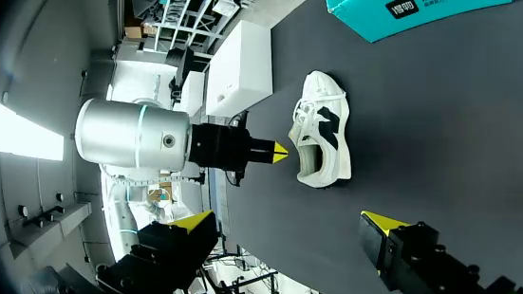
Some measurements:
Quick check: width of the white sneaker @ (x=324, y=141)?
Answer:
Just about 129 mm.
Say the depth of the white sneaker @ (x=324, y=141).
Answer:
Roughly 417 mm.
